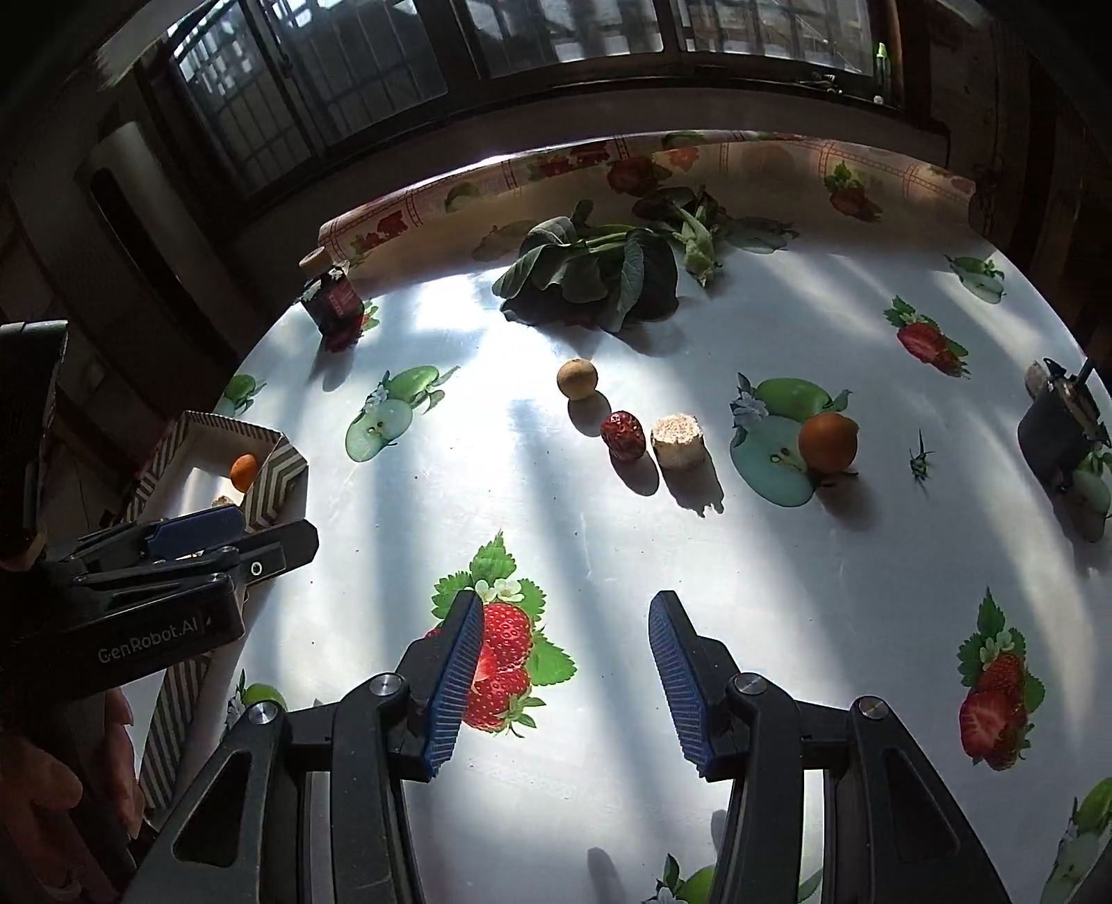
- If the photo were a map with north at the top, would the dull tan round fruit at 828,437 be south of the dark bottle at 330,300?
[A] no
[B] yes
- B
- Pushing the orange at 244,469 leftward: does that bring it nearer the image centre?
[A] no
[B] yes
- A
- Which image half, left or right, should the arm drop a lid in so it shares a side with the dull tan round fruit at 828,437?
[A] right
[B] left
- A
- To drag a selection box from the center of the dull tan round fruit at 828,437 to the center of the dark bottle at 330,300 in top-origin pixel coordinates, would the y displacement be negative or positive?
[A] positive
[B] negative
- B
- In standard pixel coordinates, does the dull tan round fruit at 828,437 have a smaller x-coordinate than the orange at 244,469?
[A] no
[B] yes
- A
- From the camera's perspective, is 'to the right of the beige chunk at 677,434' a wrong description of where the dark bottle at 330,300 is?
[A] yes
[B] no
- A
